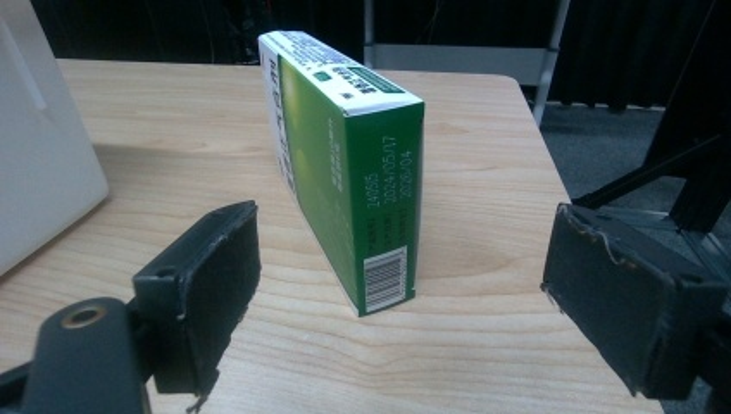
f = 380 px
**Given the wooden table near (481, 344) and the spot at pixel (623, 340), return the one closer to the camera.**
the spot at pixel (623, 340)

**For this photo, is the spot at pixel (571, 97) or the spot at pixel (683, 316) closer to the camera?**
the spot at pixel (683, 316)

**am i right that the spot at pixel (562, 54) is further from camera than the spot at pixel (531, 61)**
yes

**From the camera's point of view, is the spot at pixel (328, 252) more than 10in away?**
no

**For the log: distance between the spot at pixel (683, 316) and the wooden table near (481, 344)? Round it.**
around 4in

